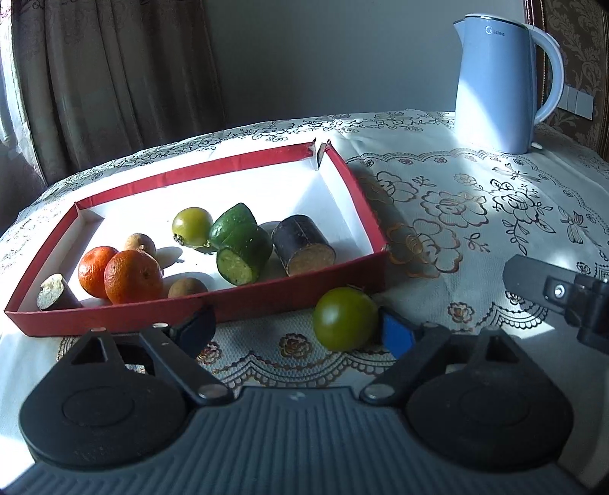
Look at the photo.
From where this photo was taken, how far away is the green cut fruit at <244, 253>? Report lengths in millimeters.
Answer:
182 mm.
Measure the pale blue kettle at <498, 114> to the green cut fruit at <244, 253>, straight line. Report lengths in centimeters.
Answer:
44.1 cm.
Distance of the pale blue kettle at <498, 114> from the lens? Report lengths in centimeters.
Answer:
33.5 cm.
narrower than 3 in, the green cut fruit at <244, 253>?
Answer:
Yep.
